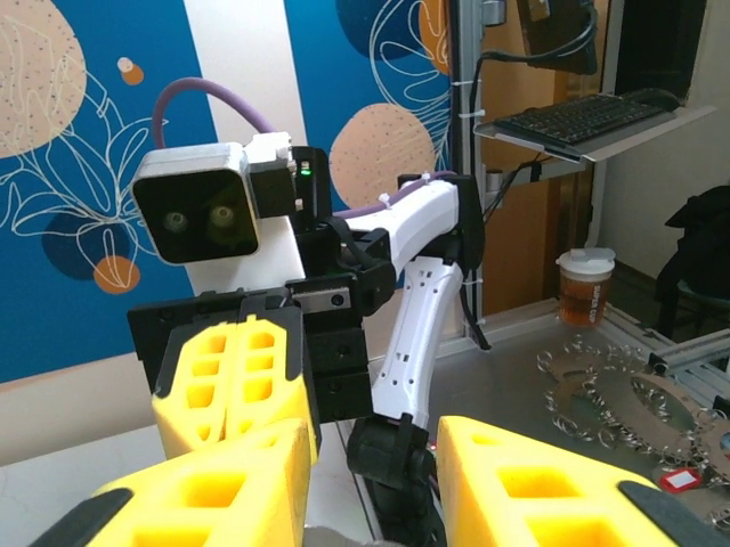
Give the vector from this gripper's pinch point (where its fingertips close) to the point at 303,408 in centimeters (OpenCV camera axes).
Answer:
(-2.2, 1.0, 5.4)

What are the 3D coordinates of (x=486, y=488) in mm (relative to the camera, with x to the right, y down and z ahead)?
(17, 31, 64)

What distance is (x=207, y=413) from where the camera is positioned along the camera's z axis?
14.1cm

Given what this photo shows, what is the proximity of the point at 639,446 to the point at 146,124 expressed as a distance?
77.7 centimetres

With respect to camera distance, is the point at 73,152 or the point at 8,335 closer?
the point at 73,152

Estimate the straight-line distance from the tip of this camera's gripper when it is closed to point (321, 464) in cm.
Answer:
58.7

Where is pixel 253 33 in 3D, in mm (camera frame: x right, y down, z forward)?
(-148, -316, 587)

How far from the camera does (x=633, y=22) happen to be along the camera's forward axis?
2.239m

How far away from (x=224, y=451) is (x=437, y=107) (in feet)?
2.281

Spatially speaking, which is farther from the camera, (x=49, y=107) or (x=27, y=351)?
(x=27, y=351)

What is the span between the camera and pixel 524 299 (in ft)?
3.718

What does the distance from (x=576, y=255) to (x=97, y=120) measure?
2.588 feet

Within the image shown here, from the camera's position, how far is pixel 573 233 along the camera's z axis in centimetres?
109.0

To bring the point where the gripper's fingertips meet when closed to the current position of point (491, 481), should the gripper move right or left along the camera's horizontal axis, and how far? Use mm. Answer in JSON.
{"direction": "right", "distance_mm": 17}

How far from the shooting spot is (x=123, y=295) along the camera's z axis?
67.4cm

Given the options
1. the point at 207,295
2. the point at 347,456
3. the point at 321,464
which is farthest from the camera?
the point at 321,464

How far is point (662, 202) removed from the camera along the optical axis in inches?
88.59

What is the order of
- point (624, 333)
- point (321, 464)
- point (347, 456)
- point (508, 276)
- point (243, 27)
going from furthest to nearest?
point (508, 276) > point (624, 333) > point (321, 464) > point (243, 27) > point (347, 456)

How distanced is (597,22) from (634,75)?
2.336 m

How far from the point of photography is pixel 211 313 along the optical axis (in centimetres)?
18.8

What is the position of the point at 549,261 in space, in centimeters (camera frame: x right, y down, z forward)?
(46.1, -2.8, 112.4)

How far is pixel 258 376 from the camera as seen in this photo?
0.501ft

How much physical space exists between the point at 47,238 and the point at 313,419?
24.86 inches

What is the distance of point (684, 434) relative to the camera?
1.904 feet

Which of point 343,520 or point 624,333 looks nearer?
point 343,520

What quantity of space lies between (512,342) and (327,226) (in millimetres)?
627

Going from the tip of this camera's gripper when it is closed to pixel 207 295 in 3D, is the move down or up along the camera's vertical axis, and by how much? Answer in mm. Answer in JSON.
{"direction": "up", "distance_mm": 25}
